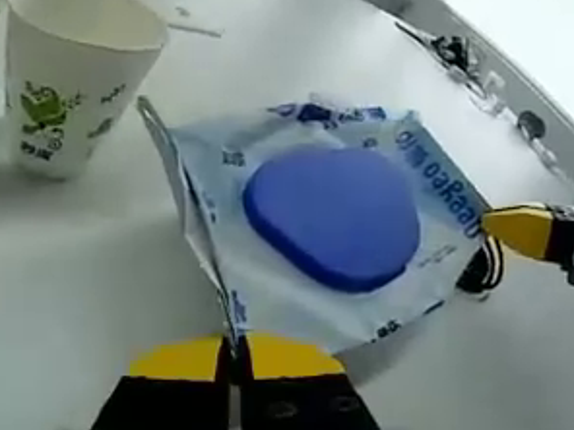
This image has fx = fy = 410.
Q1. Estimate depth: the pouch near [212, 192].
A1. Roughly 5.9 in from the viewpoint.

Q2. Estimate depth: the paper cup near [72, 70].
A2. Roughly 5.1 in from the viewpoint.

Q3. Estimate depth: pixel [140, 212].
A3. Roughly 7.6 in from the viewpoint.

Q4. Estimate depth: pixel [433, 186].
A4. Roughly 9.9 in from the viewpoint.

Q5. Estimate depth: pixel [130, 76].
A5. Roughly 5.9 in from the viewpoint.

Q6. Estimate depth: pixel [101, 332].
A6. Roughly 5.7 in from the viewpoint.

